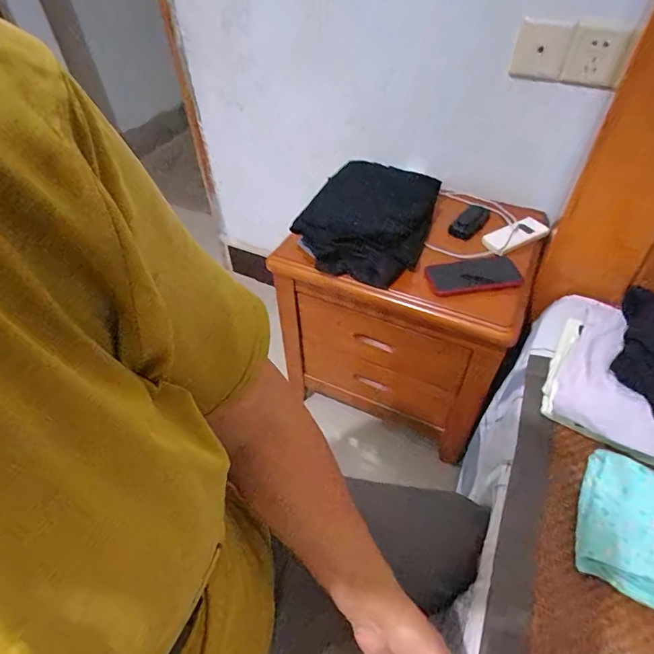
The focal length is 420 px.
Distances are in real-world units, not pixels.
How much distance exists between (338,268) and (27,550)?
27.51 inches

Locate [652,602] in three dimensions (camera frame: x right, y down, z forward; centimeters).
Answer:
(32.1, 27.2, 41.8)

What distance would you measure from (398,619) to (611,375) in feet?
1.204

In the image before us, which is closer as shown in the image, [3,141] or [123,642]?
[3,141]

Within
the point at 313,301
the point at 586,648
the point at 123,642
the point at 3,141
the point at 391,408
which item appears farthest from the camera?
the point at 391,408

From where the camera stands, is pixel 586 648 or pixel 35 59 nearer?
pixel 35 59

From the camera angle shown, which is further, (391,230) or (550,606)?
(391,230)

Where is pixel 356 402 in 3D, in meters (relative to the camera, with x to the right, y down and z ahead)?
(0.077, 0.194, 1.087)

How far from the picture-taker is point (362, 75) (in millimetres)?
1021

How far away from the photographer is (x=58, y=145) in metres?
0.159

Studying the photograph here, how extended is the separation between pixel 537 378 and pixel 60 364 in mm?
642

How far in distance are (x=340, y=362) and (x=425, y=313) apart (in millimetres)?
311

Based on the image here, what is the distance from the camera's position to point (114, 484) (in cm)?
17.4

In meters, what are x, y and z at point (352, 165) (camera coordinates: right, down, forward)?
(0.054, -0.344, 0.901)

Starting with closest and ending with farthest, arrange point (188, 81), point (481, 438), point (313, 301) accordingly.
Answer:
point (481, 438), point (313, 301), point (188, 81)

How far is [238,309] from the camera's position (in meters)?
0.271

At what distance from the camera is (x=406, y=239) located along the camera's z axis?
776 mm

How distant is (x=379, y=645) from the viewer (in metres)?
0.370

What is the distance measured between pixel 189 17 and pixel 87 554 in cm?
127.1

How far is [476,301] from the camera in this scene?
731 mm

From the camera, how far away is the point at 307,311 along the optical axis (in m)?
0.918

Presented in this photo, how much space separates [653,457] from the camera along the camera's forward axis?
0.475 m

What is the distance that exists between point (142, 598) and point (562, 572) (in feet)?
1.499
